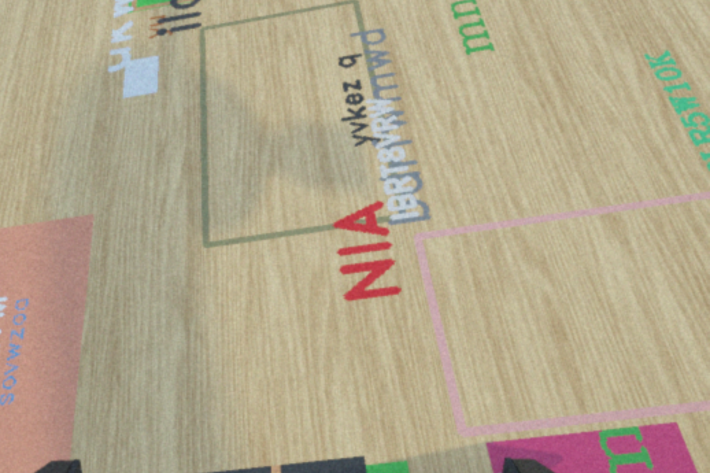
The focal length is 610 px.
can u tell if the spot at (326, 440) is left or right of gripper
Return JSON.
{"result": "right"}
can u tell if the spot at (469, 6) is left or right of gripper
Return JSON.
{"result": "right"}
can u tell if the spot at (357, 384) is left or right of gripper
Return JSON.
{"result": "right"}
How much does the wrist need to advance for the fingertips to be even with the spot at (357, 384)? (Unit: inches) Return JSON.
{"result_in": 4.8}
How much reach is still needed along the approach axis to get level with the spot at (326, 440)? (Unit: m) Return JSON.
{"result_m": 0.106}
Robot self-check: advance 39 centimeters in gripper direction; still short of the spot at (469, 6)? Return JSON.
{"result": false}
